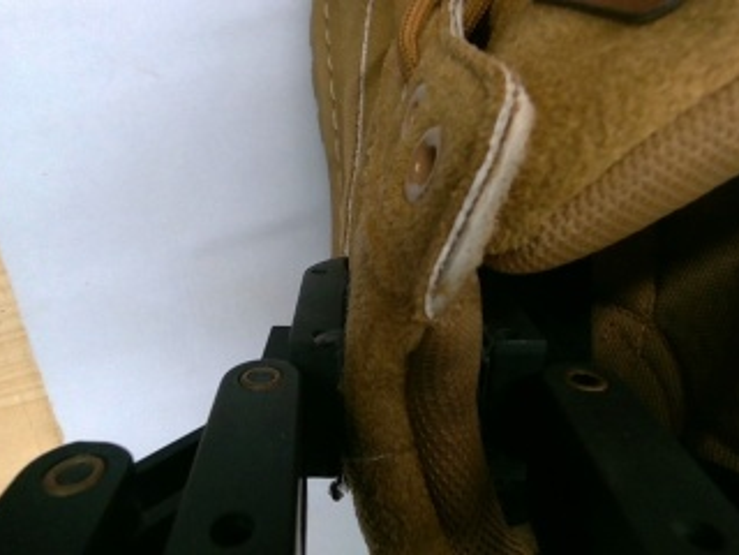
Query: Say the depth of point column 338, row 334.
Result: Around 8.0 centimetres.
Query: distance camera point column 105, row 317
Result: Roughly 19.3 centimetres from the viewpoint.
Query: Guess how far point column 296, row 61 is from the lens.
Result: Estimated at 19.6 centimetres.
